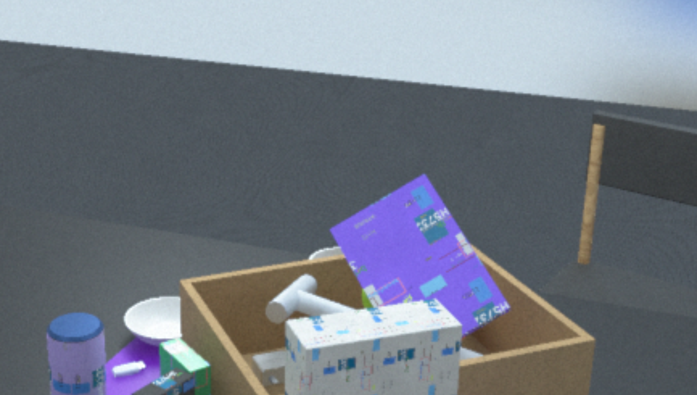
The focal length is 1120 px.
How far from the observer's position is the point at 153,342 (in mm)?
1456

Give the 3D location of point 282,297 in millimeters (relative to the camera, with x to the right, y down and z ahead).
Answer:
(-79, 120, 1344)

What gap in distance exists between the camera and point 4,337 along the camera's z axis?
4.873 ft

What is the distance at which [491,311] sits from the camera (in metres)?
1.318

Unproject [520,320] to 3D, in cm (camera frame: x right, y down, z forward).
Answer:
(21.1, 15.1, 142.8)

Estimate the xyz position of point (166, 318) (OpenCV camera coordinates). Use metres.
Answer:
(-0.252, 0.168, 1.540)

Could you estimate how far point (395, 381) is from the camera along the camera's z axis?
111.6 cm

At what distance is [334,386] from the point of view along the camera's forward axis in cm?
109.0

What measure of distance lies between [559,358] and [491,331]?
20.4 cm

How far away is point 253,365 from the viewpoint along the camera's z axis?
4.651 feet

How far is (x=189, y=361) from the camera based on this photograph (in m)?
1.282

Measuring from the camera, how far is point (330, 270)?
147.8cm

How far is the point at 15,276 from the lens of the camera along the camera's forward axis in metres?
1.654
